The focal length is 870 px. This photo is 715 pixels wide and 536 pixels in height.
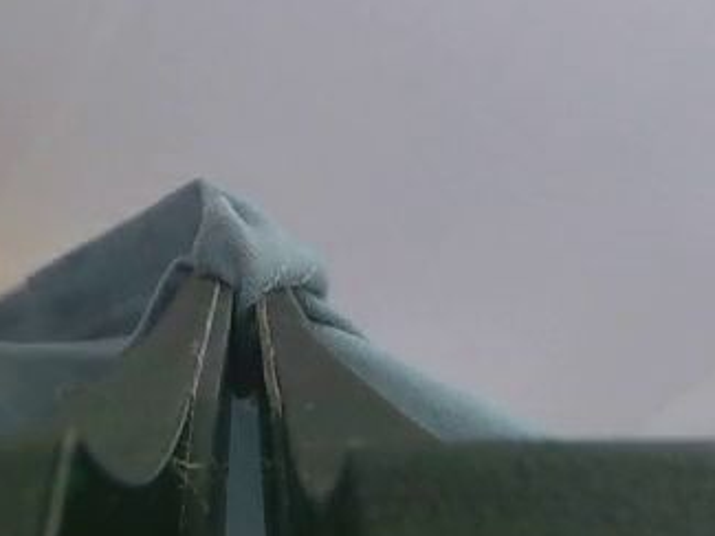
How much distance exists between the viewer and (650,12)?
0.772 meters

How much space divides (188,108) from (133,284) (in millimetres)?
626

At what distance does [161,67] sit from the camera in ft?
2.346

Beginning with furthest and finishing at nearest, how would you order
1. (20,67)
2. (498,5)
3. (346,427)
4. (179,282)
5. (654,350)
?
(654,350) → (498,5) → (20,67) → (179,282) → (346,427)

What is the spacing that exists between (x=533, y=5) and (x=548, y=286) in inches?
13.26

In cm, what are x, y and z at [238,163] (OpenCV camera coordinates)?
(-11.1, -9.7, 79.3)

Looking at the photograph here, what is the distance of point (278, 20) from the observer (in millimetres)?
710

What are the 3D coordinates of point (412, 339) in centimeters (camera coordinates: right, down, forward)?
(5.9, 7.7, 98.7)

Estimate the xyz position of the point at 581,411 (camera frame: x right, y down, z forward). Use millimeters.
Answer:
(272, 174, 1127)

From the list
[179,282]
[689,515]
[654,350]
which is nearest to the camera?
[689,515]

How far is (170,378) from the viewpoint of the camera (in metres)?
0.093

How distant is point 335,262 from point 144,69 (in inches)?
11.40

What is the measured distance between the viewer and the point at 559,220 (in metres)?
0.911

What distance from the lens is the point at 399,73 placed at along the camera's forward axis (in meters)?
0.765

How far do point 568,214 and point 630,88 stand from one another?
0.478ft

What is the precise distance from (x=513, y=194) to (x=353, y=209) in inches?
6.33

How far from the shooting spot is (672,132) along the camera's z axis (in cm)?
86.4

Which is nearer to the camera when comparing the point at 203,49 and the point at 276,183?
the point at 203,49

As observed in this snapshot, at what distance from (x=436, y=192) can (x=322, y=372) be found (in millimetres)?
771

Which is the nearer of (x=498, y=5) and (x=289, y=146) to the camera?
(x=498, y=5)

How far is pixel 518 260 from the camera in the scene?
93.9cm

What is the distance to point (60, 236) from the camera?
31.95 inches

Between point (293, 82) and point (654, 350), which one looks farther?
point (654, 350)
